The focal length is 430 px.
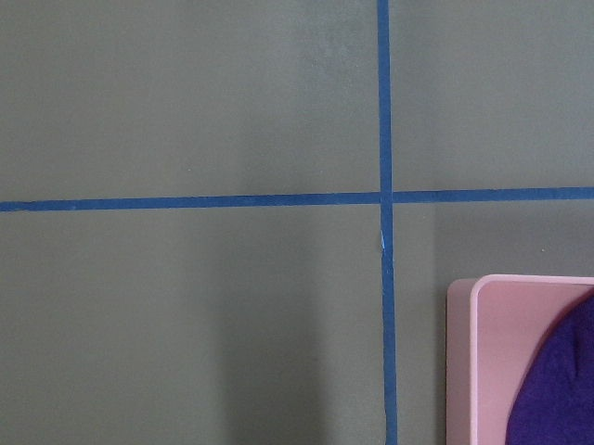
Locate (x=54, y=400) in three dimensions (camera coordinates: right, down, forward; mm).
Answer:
(-225, 166, 395)

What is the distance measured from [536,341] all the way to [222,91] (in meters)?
0.349

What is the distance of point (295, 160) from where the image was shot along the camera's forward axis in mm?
384

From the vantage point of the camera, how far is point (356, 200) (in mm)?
377

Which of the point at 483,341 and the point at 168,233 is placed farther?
the point at 168,233

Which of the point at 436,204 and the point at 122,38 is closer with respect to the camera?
the point at 436,204

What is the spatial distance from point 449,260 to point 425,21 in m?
0.212

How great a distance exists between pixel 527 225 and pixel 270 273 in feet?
0.733

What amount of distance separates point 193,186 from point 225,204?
34 mm

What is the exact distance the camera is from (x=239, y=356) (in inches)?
14.95

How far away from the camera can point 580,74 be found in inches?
14.27

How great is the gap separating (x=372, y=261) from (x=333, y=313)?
57 millimetres

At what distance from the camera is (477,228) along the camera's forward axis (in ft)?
1.197

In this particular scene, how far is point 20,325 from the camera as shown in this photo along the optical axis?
0.402 m

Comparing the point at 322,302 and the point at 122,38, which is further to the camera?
the point at 122,38

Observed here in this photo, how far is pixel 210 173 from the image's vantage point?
15.40 inches

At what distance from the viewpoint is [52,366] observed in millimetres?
397

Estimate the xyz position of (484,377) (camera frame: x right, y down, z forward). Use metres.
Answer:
(0.156, 0.131, 0.356)

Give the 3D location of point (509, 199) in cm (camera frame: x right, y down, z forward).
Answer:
(18.0, -1.8, 36.3)

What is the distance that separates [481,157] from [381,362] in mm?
196

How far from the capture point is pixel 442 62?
37.5 cm
